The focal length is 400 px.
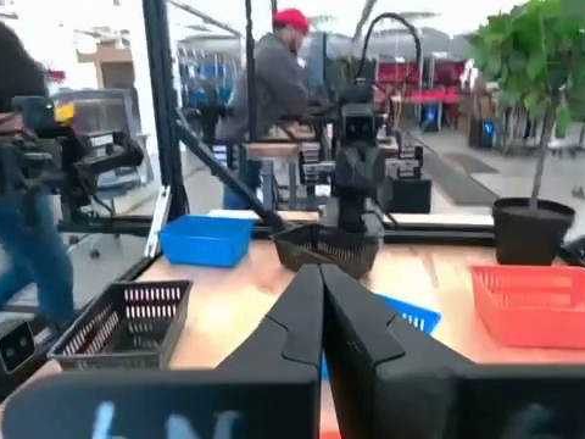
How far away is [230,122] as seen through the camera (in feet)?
7.55

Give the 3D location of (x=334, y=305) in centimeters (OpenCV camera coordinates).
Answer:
(0.9, 1.8, 8.3)

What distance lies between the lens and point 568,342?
0.45 m

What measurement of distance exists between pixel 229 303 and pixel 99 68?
403.6cm

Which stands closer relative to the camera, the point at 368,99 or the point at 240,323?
the point at 240,323

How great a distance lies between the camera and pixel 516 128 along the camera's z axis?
16.151 feet

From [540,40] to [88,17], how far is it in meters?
3.95

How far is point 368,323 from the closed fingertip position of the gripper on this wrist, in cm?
3.9

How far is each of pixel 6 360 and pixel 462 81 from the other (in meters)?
4.99

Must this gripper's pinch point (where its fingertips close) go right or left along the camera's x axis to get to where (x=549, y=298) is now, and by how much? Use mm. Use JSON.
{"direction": "right", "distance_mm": 340}

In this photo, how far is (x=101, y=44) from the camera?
377.7cm

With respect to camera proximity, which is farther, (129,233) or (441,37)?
(441,37)

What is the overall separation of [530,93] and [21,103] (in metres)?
0.87

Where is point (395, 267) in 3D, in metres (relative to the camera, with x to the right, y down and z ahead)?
(0.174, 0.082, 0.674)

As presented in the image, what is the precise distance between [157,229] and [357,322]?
29.10 inches

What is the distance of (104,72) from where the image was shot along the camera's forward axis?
3.81 metres

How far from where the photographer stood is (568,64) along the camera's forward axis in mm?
548

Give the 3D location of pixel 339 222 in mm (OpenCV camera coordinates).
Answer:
(89, 6, 759)

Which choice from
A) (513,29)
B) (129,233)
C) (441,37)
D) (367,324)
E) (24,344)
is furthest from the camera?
(441,37)

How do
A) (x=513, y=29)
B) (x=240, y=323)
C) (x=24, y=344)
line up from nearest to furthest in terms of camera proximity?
1. (x=24, y=344)
2. (x=240, y=323)
3. (x=513, y=29)

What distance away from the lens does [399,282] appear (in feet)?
2.04

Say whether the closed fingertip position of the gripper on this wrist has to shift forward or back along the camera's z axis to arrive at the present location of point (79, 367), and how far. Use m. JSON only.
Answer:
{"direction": "forward", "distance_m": 0.274}

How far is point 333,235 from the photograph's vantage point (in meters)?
0.71

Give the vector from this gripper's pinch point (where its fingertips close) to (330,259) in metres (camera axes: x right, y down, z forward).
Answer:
(0.055, 0.048, 0.556)

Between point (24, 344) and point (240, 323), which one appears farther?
point (240, 323)

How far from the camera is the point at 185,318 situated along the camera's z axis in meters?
0.51

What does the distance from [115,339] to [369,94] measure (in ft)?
1.61
